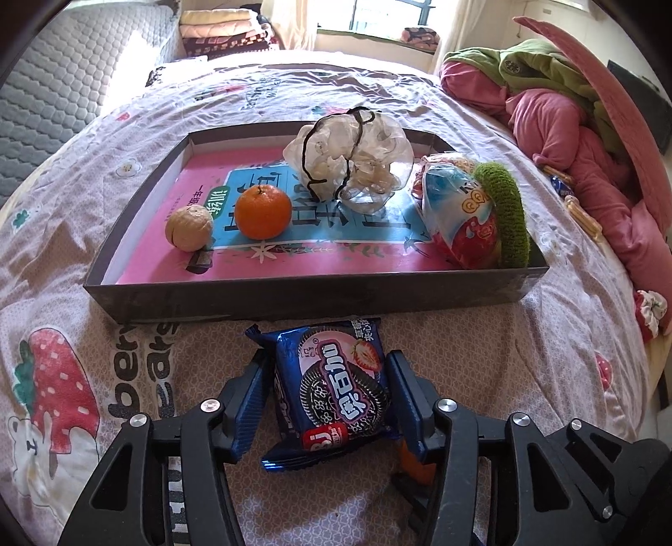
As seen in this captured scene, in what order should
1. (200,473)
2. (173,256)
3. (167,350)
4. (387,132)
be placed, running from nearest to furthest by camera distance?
1. (200,473)
2. (167,350)
3. (387,132)
4. (173,256)

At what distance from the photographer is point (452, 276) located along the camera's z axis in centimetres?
12.3

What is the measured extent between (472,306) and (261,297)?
13.1cm

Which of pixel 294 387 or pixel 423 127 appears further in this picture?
pixel 423 127

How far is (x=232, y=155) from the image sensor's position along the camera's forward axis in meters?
0.242

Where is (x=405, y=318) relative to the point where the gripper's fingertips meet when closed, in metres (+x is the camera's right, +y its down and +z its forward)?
(0.042, -0.017, 0.013)

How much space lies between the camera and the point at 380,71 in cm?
62.4

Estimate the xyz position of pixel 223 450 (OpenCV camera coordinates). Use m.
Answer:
(-0.032, 0.048, 0.061)

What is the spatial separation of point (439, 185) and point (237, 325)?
0.141 m

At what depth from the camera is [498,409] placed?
0.115 metres

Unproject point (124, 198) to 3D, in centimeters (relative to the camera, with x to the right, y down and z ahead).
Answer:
(-21.3, -9.2, 19.0)

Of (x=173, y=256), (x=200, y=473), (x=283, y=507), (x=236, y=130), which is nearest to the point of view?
(x=200, y=473)

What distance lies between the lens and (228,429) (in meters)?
0.068

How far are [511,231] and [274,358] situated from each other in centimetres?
14.9

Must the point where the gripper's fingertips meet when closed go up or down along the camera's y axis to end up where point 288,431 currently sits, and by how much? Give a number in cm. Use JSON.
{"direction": "down", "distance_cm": 2.5}

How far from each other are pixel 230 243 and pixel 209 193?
0.247ft

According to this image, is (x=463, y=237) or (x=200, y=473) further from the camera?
(x=463, y=237)

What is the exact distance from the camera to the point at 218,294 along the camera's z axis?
0.113 meters

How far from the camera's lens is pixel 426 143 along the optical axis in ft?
0.890

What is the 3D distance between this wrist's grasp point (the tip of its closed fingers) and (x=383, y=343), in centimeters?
2.8

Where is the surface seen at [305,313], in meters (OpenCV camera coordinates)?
(-0.014, 0.013, 0.134)

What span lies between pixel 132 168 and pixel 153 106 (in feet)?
1.055

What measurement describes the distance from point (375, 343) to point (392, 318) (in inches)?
1.30

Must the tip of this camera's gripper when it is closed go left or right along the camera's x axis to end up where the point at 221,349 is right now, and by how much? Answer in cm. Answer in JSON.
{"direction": "left", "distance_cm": 5.6}

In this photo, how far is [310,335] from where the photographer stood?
4.18 inches

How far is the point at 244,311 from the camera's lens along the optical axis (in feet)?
0.412
